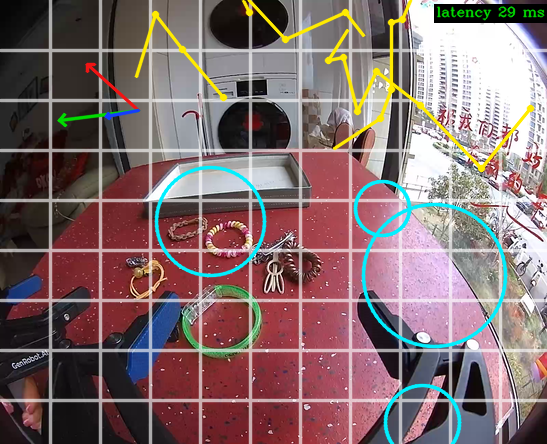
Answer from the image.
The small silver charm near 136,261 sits 24.4 cm from the camera.
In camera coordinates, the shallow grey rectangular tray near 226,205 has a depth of 33.1 cm.
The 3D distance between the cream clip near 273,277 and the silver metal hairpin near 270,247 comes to 4.1 cm.
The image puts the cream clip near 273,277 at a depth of 22.5 cm.
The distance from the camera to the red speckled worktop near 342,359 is 14.9 cm.
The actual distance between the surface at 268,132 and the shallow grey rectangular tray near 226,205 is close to 115.8 cm.
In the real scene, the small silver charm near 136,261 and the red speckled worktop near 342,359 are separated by 26.9 cm, point to point.
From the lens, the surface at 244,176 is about 45.8 cm away.
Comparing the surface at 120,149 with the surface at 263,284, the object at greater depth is the surface at 120,149.
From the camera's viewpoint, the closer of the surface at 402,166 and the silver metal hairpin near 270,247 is the silver metal hairpin near 270,247.
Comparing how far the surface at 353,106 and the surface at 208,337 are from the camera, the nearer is the surface at 208,337.
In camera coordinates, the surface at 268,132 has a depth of 130.1 cm.
